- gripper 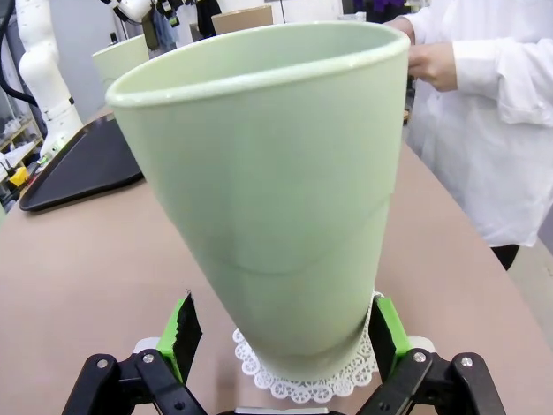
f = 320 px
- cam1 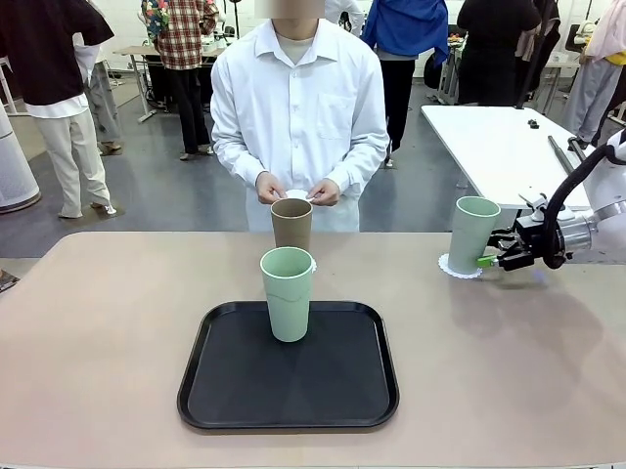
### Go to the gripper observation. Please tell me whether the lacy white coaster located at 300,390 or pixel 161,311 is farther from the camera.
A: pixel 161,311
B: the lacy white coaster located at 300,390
A

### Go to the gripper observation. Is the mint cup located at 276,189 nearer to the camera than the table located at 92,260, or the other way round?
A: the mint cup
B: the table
A

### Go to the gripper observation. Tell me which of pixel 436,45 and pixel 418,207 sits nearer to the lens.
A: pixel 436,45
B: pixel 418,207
B

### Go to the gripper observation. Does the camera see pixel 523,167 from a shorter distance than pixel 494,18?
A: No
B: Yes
A

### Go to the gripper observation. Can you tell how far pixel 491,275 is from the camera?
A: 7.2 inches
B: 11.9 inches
A

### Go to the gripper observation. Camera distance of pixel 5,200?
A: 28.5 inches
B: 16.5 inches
A

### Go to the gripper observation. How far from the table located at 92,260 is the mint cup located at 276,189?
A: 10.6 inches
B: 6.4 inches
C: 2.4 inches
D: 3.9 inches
A

